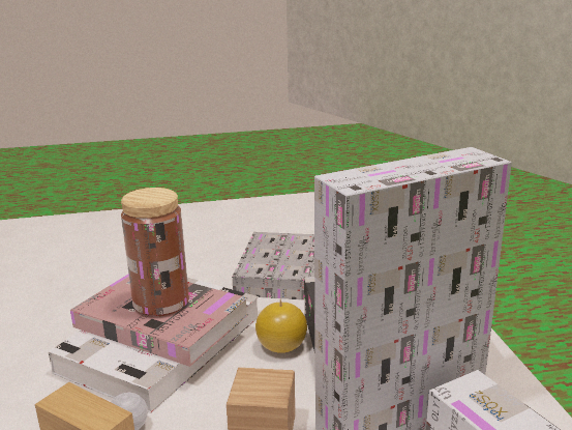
[INFO] dist the book @ (166,332) to the cube @ (261,410): 0.184 meters.
[INFO] more distant of the box @ (402,289) / the book @ (166,332): The book.
[INFO] the cube @ (261,410) distance to camera: 0.642 meters.
[INFO] sensor-to-spot at pixel (297,373) distance: 0.787 meters.
[INFO] 3D dist the spot at pixel (297,373) to the box @ (402,289): 0.242 meters.
[INFO] distance to the spot at pixel (566,381) minus distance to the spot at pixel (270,276): 1.219 meters.
[INFO] true distance the spot at pixel (203,231) to the spot at pixel (343,410): 0.621 meters.
[INFO] the spot at pixel (566,381) distance from the spot at pixel (140,191): 1.879 meters.
